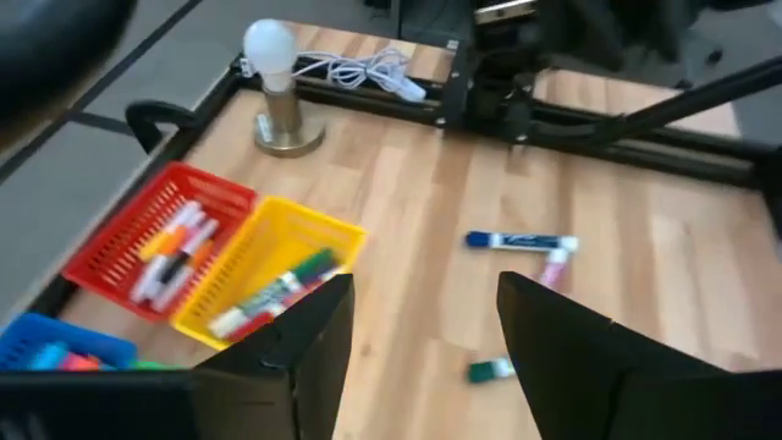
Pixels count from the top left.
lateral correction for the blue bin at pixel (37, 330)	left by 312 mm
viewer distance to the blue bin	331 mm
Hand cam up/down from the gripper axis for the blue bin	down
gripper lateral delta to the teal Sharpie marker at pixel (286, 286)	left by 117 mm
TCP approach distance the teal Sharpie marker at pixel (286, 286)	250 mm
